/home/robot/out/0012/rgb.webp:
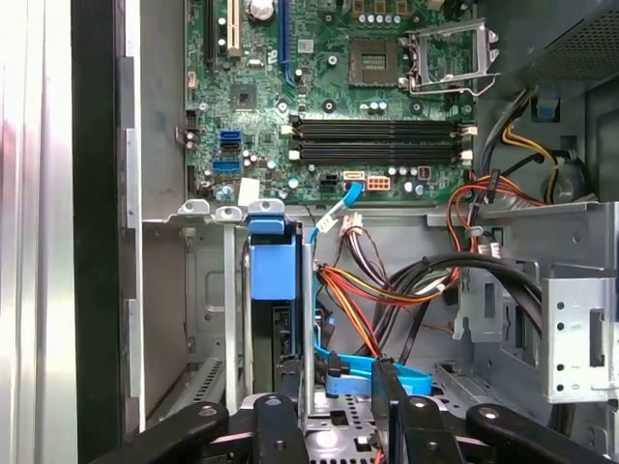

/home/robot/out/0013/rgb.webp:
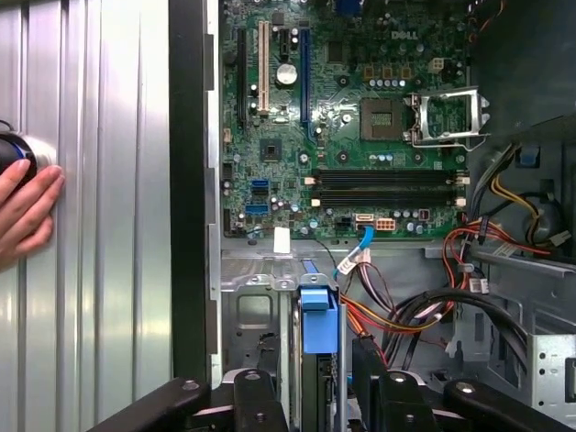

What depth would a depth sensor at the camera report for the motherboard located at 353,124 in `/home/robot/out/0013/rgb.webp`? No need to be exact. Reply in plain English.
By my estimate, the motherboard located at 353,124 in `/home/robot/out/0013/rgb.webp` is 370 mm from the camera.
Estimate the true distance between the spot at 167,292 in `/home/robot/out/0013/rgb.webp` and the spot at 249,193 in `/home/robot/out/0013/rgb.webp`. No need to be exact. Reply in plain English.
The estimated distance from the spot at 249,193 in `/home/robot/out/0013/rgb.webp` to the spot at 167,292 in `/home/robot/out/0013/rgb.webp` is 138 mm.
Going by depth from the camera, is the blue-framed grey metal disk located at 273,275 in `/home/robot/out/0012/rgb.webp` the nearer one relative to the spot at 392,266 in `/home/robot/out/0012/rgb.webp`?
Yes
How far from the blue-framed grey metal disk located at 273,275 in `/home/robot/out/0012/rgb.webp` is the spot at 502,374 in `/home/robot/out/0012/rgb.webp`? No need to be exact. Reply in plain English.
Measured in 3D, the distance from the spot at 502,374 in `/home/robot/out/0012/rgb.webp` to the blue-framed grey metal disk located at 273,275 in `/home/robot/out/0012/rgb.webp` is 218 mm.
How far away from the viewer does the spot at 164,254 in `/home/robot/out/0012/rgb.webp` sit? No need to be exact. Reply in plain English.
Seen from the camera, the spot at 164,254 in `/home/robot/out/0012/rgb.webp` lies at a depth of 280 mm.
